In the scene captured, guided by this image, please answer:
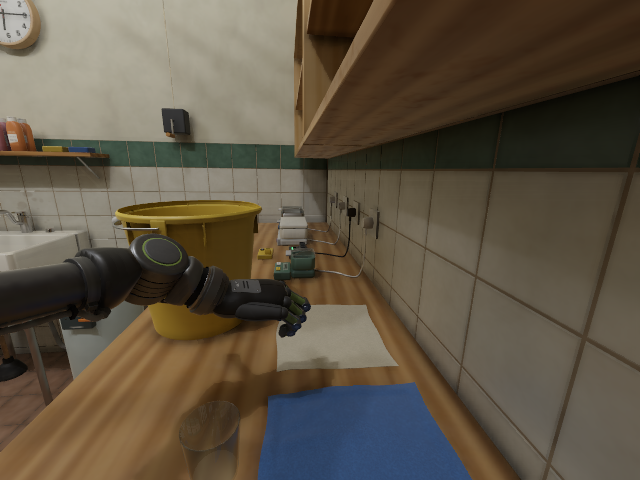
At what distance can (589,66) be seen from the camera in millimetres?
195

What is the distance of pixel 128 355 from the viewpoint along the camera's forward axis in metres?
0.523

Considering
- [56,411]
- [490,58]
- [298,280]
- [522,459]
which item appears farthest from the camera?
[298,280]

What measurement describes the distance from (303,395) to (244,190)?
1541mm

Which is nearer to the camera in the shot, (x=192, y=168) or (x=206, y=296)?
(x=206, y=296)

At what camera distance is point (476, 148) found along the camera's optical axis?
0.393m

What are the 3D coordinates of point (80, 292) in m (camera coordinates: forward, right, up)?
(0.252, -0.219, -0.048)

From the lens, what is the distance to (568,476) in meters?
0.269

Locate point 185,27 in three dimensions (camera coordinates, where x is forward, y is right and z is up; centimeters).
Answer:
(154.2, -75.2, 118.9)

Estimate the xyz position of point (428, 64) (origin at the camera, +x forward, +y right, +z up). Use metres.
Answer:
(0.195, 0.077, 0.124)

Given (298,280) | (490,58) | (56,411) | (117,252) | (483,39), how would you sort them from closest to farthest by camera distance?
1. (483,39)
2. (490,58)
3. (117,252)
4. (56,411)
5. (298,280)

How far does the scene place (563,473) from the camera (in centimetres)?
27.4

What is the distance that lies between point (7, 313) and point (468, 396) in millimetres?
540

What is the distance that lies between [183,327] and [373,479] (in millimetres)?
426

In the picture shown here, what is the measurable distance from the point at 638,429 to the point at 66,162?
233.0 cm

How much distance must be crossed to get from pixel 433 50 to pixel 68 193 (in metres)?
2.197

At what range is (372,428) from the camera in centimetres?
37.8

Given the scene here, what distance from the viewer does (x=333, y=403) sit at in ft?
1.370

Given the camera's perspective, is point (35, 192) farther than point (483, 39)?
Yes

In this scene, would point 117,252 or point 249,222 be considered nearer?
point 117,252

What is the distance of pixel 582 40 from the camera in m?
0.157

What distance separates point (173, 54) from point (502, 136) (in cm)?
186.3

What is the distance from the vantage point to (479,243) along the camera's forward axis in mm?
390
